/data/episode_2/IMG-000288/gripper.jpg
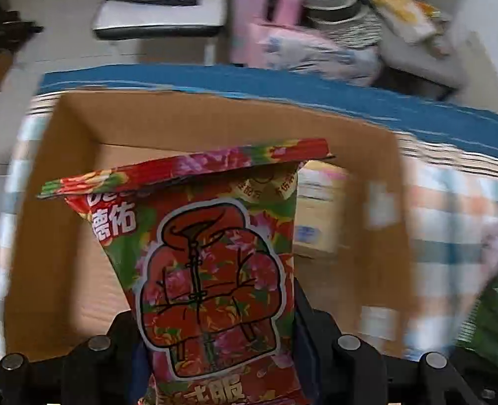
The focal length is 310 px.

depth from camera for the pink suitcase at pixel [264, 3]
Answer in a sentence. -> The camera sees the pink suitcase at pixel [264, 3] at a depth of 867 millimeters.
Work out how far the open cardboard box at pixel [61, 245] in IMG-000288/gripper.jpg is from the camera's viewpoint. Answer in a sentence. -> The distance from the camera to the open cardboard box at pixel [61, 245] in IMG-000288/gripper.jpg comes out to 276 millimeters.
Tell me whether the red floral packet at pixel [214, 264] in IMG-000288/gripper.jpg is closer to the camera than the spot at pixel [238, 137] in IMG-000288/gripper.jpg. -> Yes
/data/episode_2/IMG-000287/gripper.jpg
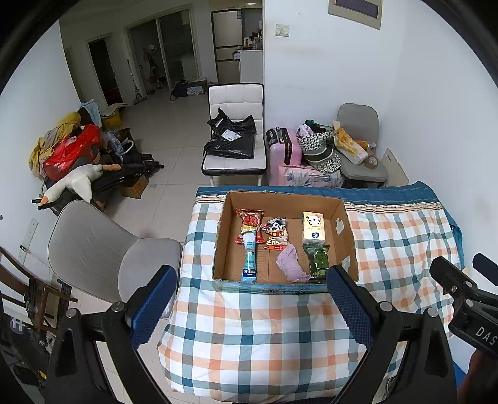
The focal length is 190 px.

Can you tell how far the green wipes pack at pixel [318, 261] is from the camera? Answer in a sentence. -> The z-distance from the camera to the green wipes pack at pixel [318, 261] is 474 millimeters.
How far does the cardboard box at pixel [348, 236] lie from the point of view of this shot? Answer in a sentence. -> The cardboard box at pixel [348, 236] lies at roughly 469 millimeters from the camera.
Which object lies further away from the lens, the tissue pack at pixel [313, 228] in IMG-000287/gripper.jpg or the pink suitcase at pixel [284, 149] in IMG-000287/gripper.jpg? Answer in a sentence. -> Comparing the tissue pack at pixel [313, 228] in IMG-000287/gripper.jpg with the pink suitcase at pixel [284, 149] in IMG-000287/gripper.jpg, the object at greater depth is the pink suitcase.
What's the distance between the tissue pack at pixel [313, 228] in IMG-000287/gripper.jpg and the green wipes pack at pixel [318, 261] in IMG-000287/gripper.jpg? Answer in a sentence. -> The tissue pack at pixel [313, 228] in IMG-000287/gripper.jpg and the green wipes pack at pixel [318, 261] in IMG-000287/gripper.jpg are 102 millimeters apart.
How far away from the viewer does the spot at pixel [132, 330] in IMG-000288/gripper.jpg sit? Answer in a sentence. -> The spot at pixel [132, 330] in IMG-000288/gripper.jpg is at a depth of 83 millimeters.
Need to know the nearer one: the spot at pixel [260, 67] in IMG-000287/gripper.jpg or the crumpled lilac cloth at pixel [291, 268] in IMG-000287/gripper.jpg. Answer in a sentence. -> Of the spot at pixel [260, 67] in IMG-000287/gripper.jpg and the crumpled lilac cloth at pixel [291, 268] in IMG-000287/gripper.jpg, the lower depth value goes to the crumpled lilac cloth at pixel [291, 268] in IMG-000287/gripper.jpg.
